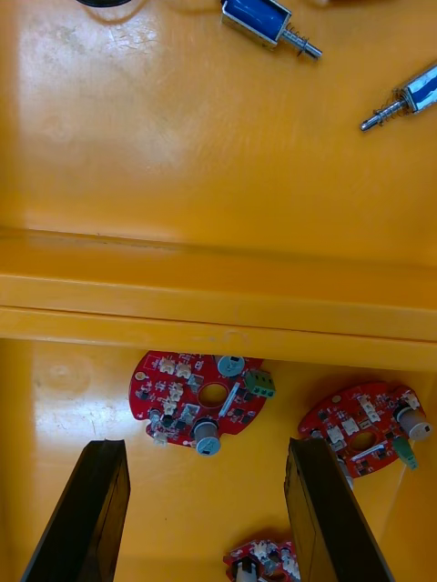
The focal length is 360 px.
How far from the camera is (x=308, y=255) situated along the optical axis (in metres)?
0.213

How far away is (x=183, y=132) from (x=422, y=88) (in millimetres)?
121

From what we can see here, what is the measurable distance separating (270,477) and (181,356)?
0.129 metres

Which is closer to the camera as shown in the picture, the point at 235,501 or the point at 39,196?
the point at 39,196

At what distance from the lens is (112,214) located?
8.11 inches

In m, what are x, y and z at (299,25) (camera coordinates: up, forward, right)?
(0.129, 0.177, 0.045)

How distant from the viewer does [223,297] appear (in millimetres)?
154

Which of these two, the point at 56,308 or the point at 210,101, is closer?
the point at 56,308

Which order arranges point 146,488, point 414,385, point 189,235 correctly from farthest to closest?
point 146,488
point 414,385
point 189,235

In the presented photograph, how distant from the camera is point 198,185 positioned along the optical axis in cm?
20.1

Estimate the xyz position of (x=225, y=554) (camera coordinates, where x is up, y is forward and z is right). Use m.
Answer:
(-0.225, 0.292, 0.013)

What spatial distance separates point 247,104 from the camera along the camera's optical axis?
0.189 metres

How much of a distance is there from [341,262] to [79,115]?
0.169 m

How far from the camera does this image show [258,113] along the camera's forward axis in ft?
0.624

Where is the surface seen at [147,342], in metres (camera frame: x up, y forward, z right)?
(-0.027, 0.161, -0.028)

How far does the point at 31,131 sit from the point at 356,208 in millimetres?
186

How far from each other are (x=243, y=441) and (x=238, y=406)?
0.114ft

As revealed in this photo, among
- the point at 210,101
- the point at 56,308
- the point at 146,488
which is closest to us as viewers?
the point at 56,308

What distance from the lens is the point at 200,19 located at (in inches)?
6.94

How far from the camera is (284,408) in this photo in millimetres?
247

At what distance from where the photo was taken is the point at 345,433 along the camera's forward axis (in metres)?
0.236

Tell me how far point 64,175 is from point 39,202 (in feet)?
0.072

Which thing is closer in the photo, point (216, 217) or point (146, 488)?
point (216, 217)
